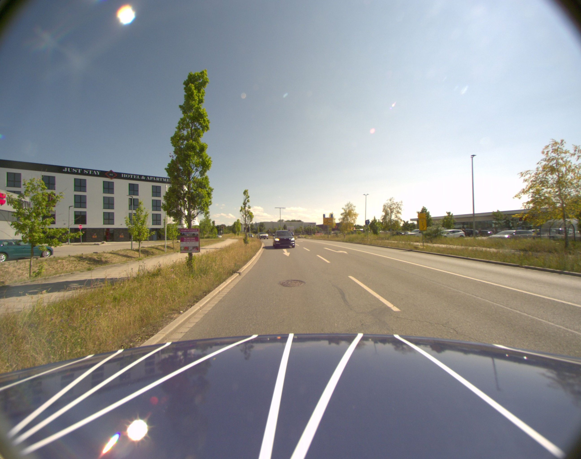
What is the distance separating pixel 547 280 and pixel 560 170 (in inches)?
484

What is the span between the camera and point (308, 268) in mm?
9064

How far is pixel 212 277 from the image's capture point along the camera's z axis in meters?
6.88

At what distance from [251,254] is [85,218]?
151ft

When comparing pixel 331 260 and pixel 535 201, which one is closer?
pixel 331 260

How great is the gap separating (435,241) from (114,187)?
185 feet

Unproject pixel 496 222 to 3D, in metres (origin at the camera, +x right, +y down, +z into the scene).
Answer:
(51.25, -2.39, 51.16)

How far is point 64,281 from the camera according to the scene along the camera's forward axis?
676cm

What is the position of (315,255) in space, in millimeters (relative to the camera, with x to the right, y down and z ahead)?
(1538, 1553, 13206)

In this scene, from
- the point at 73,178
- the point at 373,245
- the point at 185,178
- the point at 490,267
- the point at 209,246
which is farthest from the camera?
the point at 73,178

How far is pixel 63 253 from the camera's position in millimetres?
19177

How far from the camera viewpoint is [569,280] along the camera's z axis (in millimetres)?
6600

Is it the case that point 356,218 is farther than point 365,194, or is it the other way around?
point 365,194

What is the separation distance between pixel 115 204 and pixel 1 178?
15.4m

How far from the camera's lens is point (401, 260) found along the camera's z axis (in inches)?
430

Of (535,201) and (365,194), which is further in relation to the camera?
(365,194)

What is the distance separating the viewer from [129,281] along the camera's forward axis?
5831 millimetres

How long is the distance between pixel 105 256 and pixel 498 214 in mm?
76860

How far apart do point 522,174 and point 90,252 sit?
119 feet

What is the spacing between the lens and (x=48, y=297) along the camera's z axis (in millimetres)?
5251

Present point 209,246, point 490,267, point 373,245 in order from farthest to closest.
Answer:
point 209,246, point 373,245, point 490,267

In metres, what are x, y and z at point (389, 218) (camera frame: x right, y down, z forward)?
(14.62, -1.94, 30.41)

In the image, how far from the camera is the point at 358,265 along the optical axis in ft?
30.5
